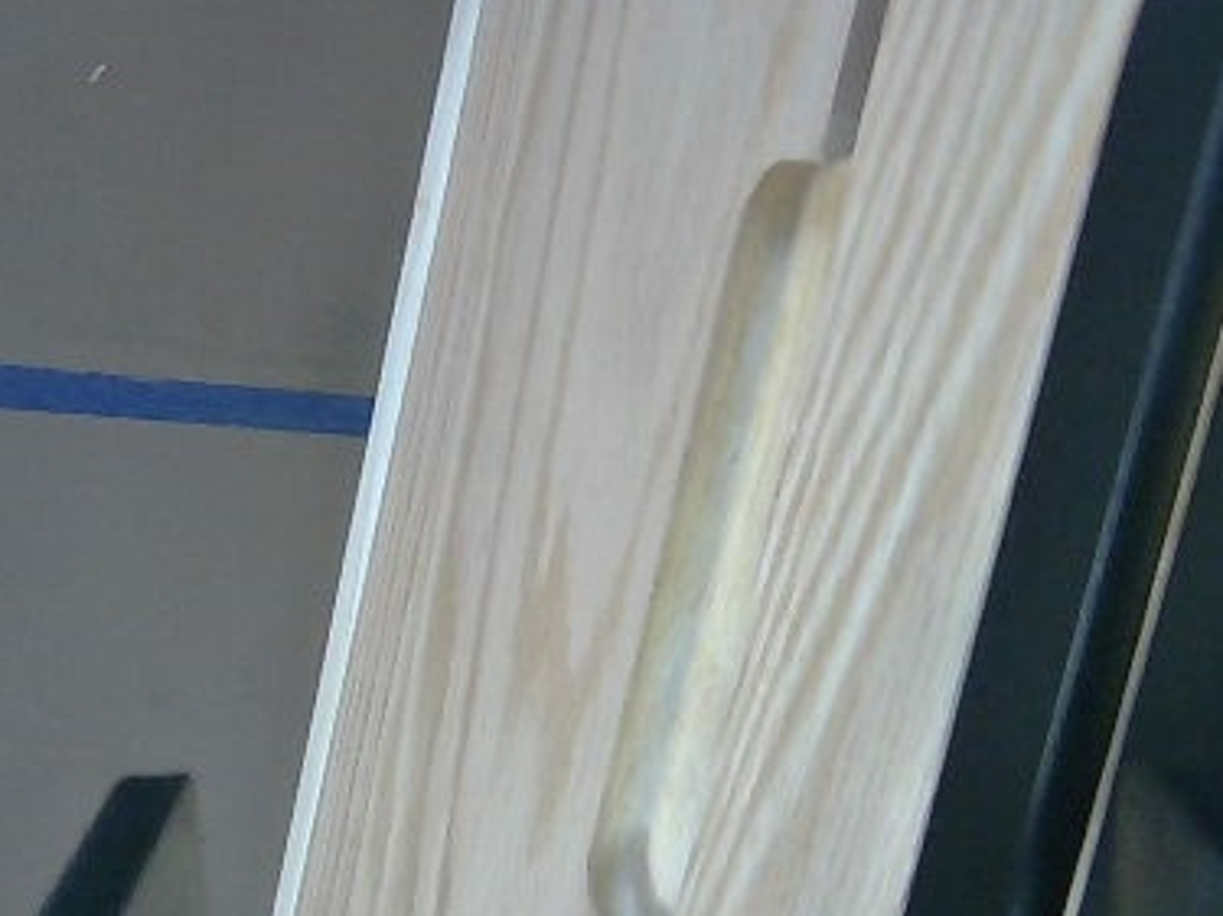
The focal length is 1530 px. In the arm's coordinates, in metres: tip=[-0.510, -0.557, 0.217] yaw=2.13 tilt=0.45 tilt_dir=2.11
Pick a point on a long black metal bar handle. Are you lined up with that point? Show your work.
Long black metal bar handle: pixel (1058, 650)
Where the gripper would land: (201, 437)
Error right in the picture: about 0.018 m
Error up in the picture: about 0.027 m (as if seen from straight overhead; perspective puts the point's pixel below the landing spot)
Picture right, in the arm's axes = (cos(yaw), sin(yaw)) = (cos(2.13), sin(2.13)) = (-0.531, 0.848)
Picture up, in the arm's axes = (-sin(yaw), cos(yaw)) = (-0.848, -0.531)
Move = error right * picture right + error up * picture up = 0.018 * (-0.531, 0.848) + 0.027 * (-0.848, -0.531) = (-0.032, 0.001) m
Goal = tip + move = (-0.510, -0.557) + (-0.032, 0.001) = (-0.542, -0.556) m
Distance to move = sqrt((-0.032)^2 + 0.001^2) = 0.032 m
Lined up (within 0.02 m)? 0.032 >= 0.02, so no
